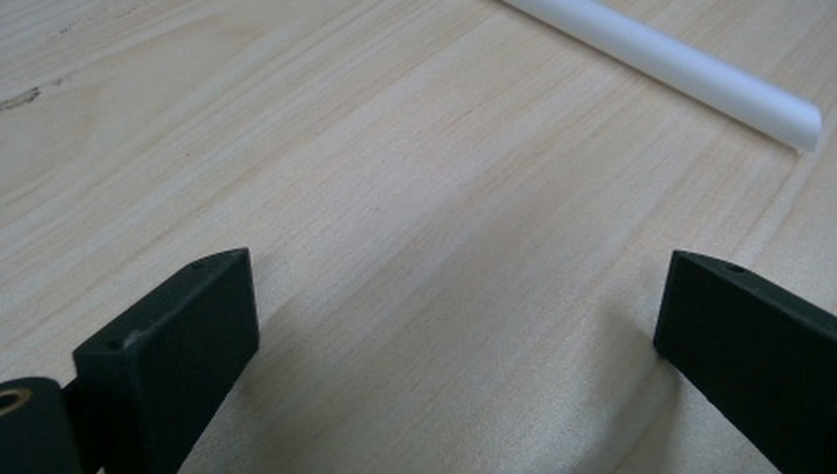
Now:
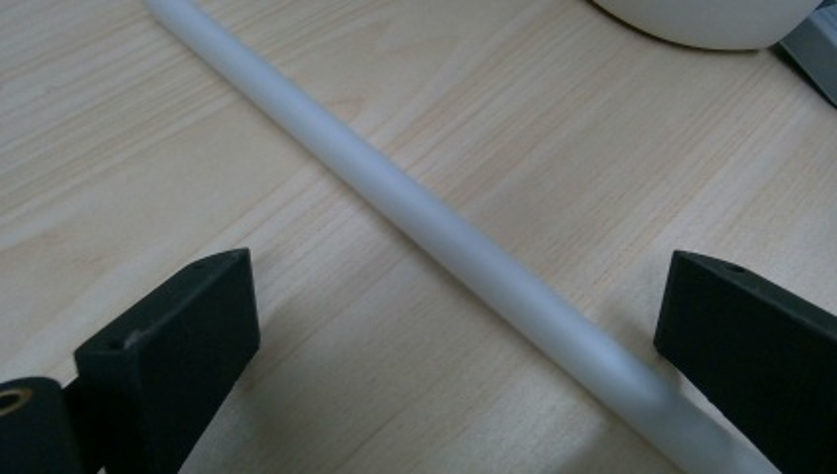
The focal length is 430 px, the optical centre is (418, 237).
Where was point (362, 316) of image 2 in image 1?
[447, 60]
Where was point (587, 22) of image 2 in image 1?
out of view
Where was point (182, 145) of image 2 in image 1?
out of view
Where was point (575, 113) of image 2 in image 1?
out of view
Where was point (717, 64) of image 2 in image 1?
out of view
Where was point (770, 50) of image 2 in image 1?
out of view
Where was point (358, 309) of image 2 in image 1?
[444, 56]
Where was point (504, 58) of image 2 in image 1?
out of view
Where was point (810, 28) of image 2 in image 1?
out of view
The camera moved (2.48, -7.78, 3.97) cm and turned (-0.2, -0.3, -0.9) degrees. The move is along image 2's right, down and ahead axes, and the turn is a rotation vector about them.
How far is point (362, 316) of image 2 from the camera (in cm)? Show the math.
Same point in image 1: (447, 60)
Lens distortion: small
Without the rotation = (447, 60) rotated by (0.2, 0.3, 0.9) degrees = (452, 59)
Shift in y = 59 − 316 = -257 px
Pixels from centre = 59 − 237 = -178 px
Depth = (focal length × move down − pixels from centre × move ahead) / shift = (430 × (-7.78) − (-178) × 3.97) / (-257) = (-3345.4 − (-706.66)) / (-257) = -2638.74 / (-257) = 10.3 cm
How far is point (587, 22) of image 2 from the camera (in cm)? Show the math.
Same point in image 1: out of view, so can't triangulate
Depth ≈ 14.9 cm
